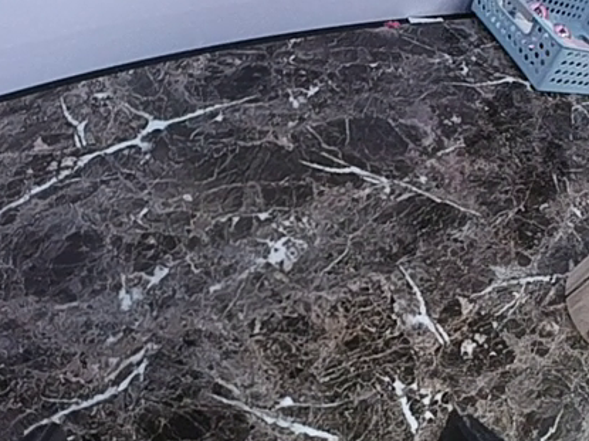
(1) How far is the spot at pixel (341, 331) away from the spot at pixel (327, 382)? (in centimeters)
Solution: about 3.9 cm
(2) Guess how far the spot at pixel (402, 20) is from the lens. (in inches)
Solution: about 25.1 in
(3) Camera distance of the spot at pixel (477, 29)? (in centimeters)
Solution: about 63.4 cm
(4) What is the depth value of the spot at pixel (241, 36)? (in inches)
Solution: about 20.9 in
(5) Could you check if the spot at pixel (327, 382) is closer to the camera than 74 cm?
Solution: yep
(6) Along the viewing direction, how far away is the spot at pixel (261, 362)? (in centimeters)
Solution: about 31.1 cm
